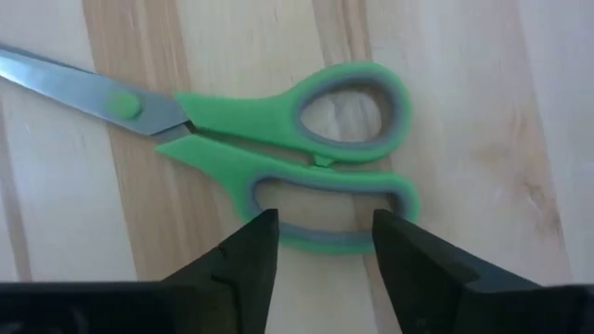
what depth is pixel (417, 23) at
12.6 cm.

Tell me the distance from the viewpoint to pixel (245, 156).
11.5 cm.

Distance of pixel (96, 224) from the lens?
11.8 cm.

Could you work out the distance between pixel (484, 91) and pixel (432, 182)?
4.5 cm.

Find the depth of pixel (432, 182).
12.6 cm.

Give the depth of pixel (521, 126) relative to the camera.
12.8 cm.

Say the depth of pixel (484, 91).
12.8 cm.

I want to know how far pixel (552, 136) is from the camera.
12.9 cm.

